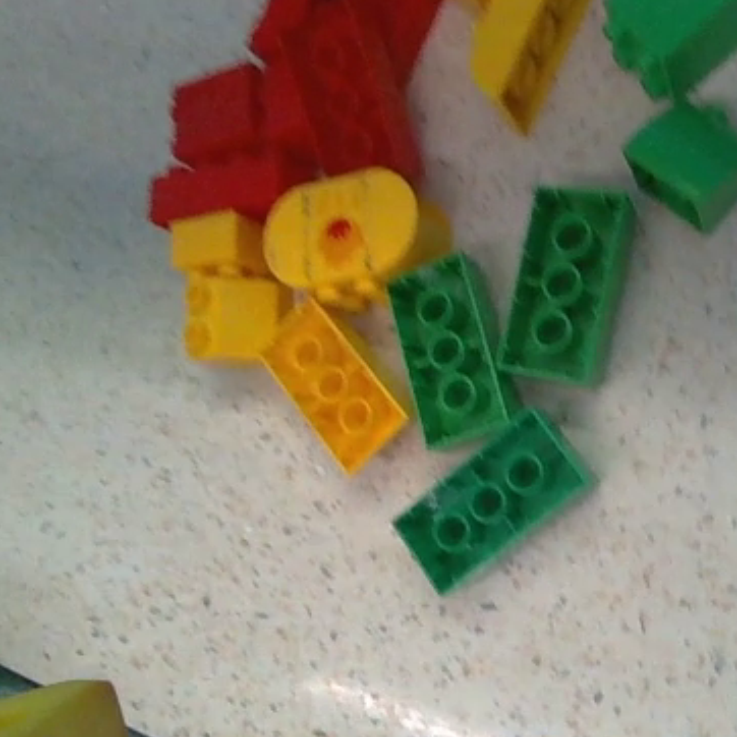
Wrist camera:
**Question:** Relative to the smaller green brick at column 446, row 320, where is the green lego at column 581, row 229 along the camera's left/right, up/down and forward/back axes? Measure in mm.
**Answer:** 45 right, 29 up, 10 back

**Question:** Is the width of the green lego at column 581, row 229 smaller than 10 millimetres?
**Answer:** No

